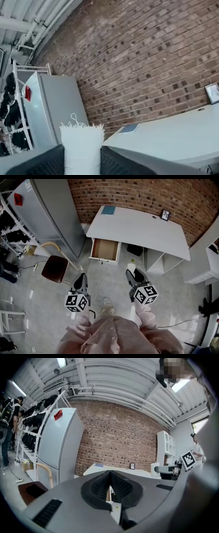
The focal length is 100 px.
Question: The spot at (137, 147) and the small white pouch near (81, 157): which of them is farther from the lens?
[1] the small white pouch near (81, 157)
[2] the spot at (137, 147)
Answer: 2

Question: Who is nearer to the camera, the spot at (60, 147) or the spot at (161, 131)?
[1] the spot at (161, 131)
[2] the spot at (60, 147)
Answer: 2

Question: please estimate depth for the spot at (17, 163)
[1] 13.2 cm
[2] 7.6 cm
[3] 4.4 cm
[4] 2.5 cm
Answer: 3

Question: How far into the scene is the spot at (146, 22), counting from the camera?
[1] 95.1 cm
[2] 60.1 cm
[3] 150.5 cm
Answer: 1

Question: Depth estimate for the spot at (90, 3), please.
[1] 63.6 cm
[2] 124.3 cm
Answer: 2

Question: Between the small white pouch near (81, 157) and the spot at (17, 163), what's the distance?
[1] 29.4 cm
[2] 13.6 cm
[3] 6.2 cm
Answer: 3

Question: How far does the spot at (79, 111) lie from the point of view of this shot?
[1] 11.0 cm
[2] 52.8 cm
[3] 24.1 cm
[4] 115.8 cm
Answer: 4

